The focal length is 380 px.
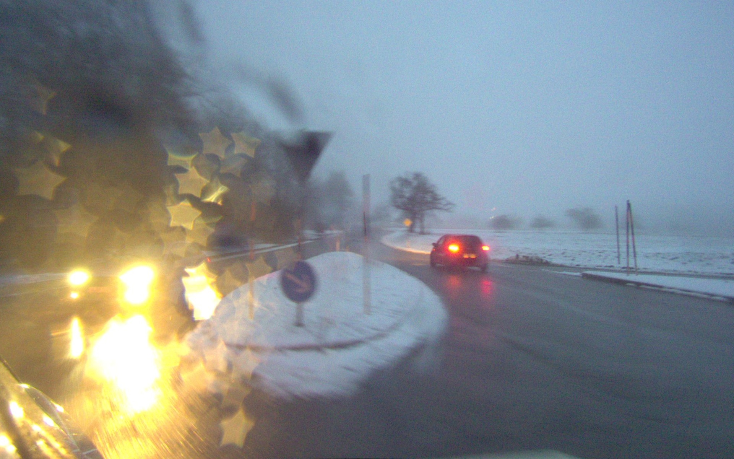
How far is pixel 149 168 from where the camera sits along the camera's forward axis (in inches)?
1170

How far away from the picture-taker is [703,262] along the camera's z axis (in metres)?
18.2

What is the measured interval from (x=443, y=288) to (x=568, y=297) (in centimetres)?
311

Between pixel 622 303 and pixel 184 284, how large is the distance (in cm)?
1038

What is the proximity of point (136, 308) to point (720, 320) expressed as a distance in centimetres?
1120

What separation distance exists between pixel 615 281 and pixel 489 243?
13.2 ft

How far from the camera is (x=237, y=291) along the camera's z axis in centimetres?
993

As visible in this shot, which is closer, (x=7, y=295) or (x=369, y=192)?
(x=369, y=192)

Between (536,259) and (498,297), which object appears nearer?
(498,297)

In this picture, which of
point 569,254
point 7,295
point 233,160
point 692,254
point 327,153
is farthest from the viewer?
point 233,160

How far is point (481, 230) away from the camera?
549 inches

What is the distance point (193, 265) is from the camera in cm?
1030

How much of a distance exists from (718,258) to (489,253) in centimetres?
1299

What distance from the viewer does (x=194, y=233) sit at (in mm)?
31559

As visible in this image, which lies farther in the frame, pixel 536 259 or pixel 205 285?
pixel 536 259

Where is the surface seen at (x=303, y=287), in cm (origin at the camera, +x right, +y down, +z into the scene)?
(-146, 146, 965)

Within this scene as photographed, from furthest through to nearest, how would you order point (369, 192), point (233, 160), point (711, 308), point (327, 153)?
1. point (233, 160)
2. point (711, 308)
3. point (369, 192)
4. point (327, 153)

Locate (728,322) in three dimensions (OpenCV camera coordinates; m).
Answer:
(6.28, 1.57, 6.53)

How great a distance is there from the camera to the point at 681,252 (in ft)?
66.6

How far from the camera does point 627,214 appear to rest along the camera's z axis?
11.7 meters

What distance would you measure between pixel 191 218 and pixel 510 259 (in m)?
24.7

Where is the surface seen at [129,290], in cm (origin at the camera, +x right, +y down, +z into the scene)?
(-488, 126, 801)

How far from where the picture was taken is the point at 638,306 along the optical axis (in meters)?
7.91
